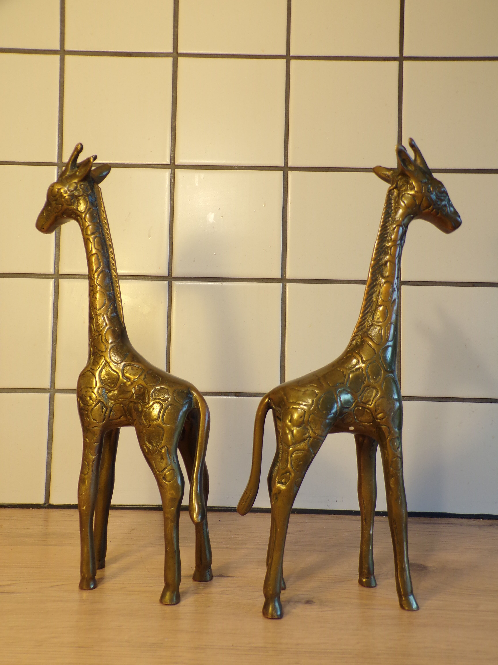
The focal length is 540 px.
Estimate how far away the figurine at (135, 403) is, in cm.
34.2
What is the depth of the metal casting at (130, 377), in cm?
34.2
